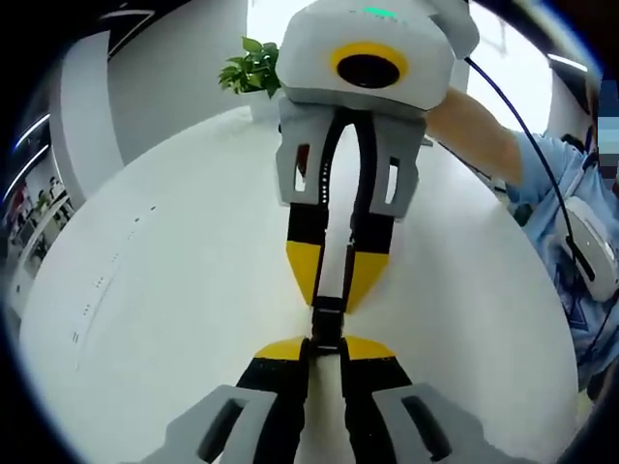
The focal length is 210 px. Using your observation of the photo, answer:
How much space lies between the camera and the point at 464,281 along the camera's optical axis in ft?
0.475

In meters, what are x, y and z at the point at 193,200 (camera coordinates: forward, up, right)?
(0.239, 0.058, -0.170)

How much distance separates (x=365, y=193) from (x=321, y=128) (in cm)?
4.4

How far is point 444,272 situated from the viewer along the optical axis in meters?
0.154

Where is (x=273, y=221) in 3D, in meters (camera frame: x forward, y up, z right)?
(0.202, 0.021, -0.045)

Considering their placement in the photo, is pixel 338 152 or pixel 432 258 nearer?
pixel 432 258

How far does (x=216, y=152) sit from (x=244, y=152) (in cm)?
8.7

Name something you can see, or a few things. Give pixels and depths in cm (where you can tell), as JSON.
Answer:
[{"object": "round white table", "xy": [156, 290], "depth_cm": 13.7}, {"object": "potted green plant", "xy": [247, 66]}, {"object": "small black plastic buckle", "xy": [328, 324], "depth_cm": 12.2}]

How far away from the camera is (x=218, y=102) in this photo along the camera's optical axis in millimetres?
1295

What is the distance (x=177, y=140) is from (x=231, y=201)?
709mm

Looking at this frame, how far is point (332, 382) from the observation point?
9.8 cm

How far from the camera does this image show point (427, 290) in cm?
14.2

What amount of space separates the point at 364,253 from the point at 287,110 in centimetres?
9.2

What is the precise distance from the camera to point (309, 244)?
116mm

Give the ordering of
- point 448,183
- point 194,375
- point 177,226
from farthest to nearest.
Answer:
1. point 448,183
2. point 177,226
3. point 194,375

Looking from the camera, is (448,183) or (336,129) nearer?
(336,129)

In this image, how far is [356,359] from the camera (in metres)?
0.075

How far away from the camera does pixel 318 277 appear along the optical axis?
12.6cm
